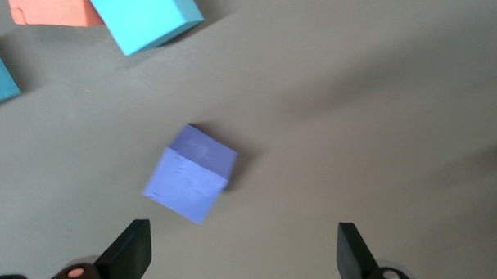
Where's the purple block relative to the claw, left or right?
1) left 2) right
1
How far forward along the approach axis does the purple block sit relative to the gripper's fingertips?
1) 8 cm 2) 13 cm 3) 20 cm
2
